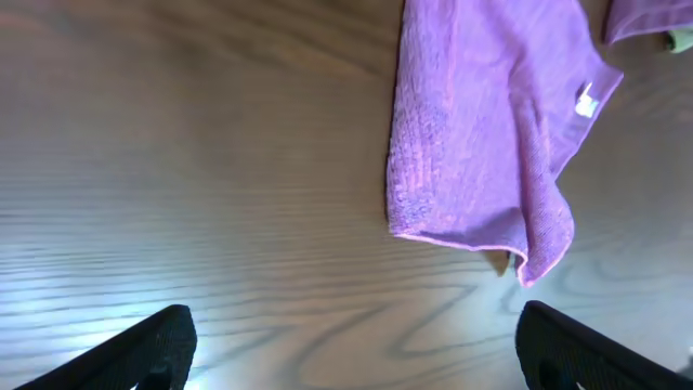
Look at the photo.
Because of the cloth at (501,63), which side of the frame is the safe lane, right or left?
Left
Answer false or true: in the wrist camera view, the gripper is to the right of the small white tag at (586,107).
False
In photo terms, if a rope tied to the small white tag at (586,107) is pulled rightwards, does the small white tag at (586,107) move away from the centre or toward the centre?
Away from the centre
